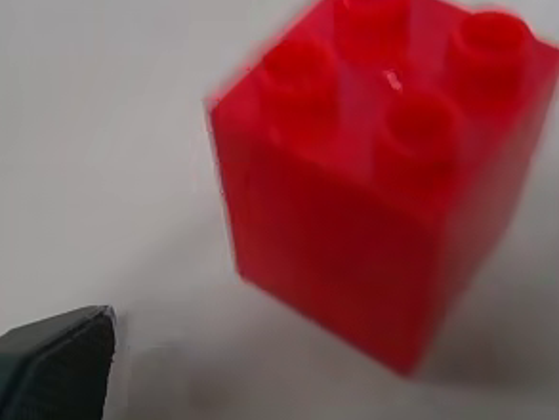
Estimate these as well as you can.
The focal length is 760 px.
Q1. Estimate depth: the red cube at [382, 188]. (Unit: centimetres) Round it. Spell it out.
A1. eight centimetres

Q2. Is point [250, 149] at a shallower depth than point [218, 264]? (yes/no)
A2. yes

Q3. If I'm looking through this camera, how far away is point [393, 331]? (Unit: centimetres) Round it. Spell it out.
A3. nine centimetres

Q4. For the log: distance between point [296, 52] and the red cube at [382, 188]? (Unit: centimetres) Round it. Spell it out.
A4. two centimetres

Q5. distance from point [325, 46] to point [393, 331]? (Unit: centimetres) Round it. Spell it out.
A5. four centimetres

